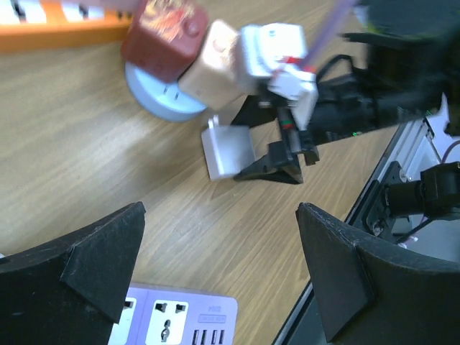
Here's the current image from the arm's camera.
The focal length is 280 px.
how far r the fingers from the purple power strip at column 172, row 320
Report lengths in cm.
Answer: 14.5 centimetres
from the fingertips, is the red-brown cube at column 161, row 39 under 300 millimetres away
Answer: yes
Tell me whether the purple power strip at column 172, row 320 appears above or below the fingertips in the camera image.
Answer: below
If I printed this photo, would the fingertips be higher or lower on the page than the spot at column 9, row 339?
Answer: higher
